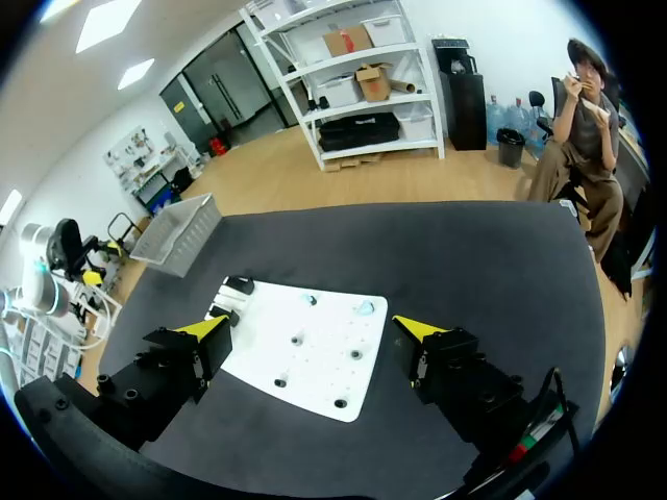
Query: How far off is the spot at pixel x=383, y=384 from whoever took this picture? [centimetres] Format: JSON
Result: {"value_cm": 19.9}
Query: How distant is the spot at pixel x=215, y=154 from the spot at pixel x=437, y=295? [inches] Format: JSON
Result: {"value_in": 202.4}
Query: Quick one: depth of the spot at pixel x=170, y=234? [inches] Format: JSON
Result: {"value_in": 27.0}
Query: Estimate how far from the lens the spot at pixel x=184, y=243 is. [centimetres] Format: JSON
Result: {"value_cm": 47.7}
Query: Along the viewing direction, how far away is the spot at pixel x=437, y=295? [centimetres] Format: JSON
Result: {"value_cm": 24.3}
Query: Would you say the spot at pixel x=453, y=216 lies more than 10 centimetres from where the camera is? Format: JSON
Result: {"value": true}
